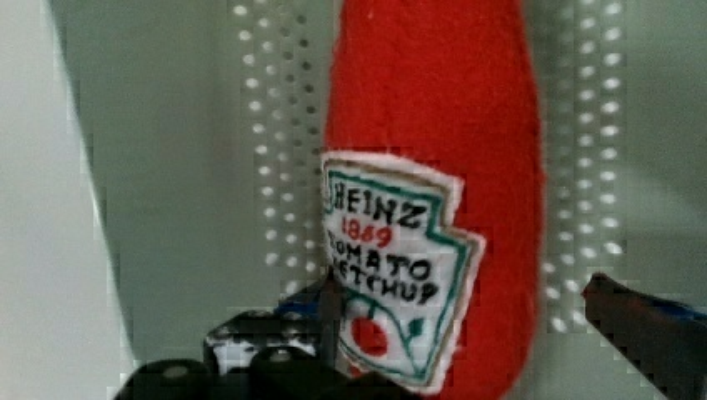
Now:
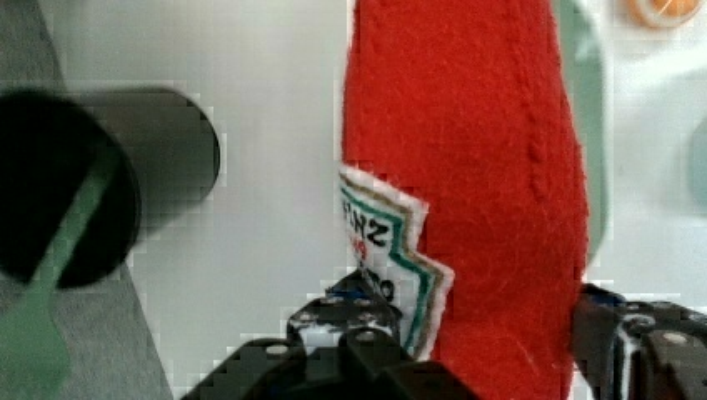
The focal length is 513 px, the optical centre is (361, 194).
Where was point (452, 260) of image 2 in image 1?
moved
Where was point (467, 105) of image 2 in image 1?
moved
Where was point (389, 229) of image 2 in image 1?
moved
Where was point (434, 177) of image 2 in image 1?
moved
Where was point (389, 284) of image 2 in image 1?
moved
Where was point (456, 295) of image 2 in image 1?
moved
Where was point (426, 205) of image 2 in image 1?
moved
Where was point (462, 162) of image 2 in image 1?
moved
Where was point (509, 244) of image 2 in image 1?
moved
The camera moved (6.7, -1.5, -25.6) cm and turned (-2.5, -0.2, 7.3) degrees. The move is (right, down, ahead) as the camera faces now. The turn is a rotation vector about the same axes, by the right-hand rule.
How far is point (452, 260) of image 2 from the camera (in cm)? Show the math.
Same point in image 1: it moved, so can't triangulate
Depth ≈ 13.0 cm
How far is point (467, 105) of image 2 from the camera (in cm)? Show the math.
Same point in image 1: it moved, so can't triangulate
Depth ≈ 12.2 cm
